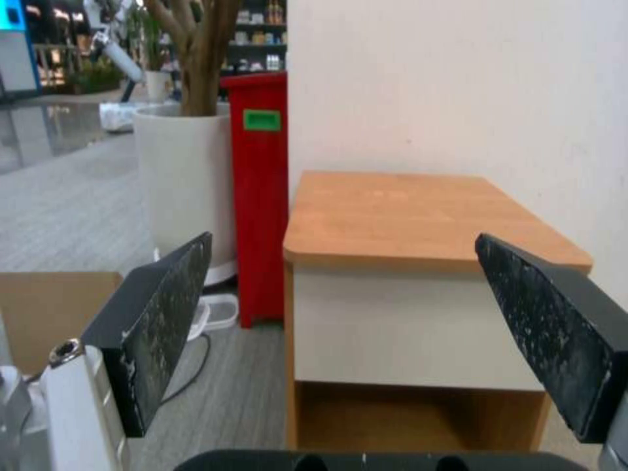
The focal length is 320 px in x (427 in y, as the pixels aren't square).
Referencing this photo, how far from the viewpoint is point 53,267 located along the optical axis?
50.84 inches

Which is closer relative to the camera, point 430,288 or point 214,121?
point 430,288

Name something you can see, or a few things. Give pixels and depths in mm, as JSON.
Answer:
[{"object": "table", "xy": [418, 215], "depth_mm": 505}]

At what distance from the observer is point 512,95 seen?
2.226ft

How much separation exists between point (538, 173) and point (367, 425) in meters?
0.57

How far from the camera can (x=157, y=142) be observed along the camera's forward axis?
943 mm

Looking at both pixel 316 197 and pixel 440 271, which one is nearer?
pixel 440 271

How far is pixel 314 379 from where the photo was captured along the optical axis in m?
0.47

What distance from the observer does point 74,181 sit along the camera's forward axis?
7.188 ft

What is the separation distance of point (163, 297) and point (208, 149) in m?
0.94

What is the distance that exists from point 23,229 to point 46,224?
90mm

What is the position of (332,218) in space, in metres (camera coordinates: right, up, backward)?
(0.027, 0.020, -0.489)

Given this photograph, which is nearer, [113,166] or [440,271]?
[440,271]

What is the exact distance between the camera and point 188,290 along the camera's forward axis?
0.11 metres

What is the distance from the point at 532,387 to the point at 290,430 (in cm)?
36.0

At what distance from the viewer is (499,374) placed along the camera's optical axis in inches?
17.83

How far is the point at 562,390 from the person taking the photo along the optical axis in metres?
0.08

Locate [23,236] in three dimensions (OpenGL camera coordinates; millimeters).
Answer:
(-1384, -2, -1507)
